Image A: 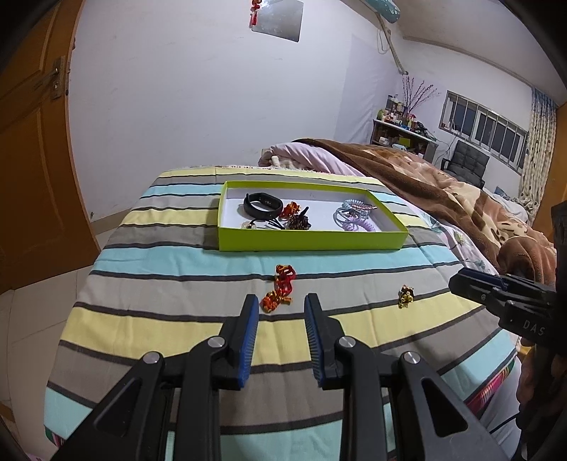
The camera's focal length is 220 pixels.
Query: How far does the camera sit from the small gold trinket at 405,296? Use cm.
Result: 22.4 cm
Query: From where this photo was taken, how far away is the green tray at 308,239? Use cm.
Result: 26.9 cm
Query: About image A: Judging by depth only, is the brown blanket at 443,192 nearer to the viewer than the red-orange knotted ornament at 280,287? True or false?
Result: false
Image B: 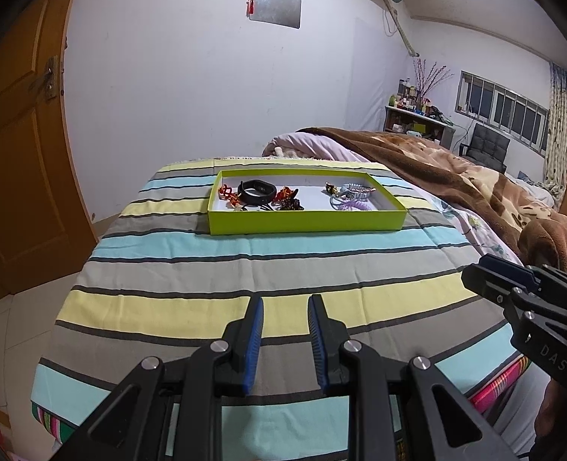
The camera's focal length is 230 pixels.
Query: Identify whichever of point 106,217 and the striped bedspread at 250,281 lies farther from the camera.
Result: point 106,217
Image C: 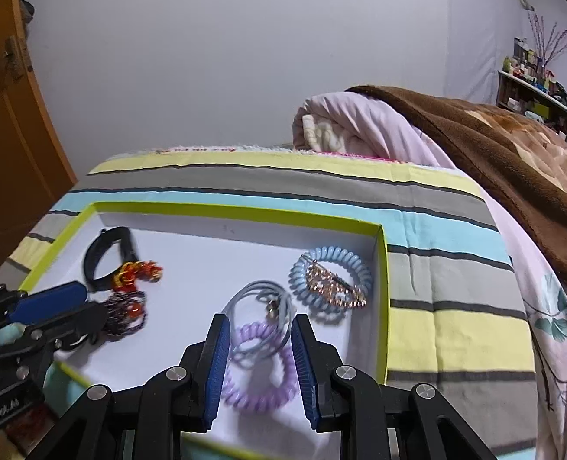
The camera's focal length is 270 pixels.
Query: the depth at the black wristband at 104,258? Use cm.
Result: 20.9 cm
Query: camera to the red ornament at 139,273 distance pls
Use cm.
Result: 17.9 cm
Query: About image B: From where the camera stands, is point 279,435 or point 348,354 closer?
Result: point 348,354
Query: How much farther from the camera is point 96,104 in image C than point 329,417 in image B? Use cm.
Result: 77.9 cm
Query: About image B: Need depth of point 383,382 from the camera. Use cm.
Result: 5.6 cm
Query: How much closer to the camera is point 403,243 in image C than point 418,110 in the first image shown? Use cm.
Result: 167.3 cm
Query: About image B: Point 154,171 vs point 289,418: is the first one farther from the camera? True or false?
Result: true
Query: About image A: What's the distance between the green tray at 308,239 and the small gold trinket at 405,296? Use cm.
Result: 14.1 cm
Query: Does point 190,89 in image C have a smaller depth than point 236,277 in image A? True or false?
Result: false
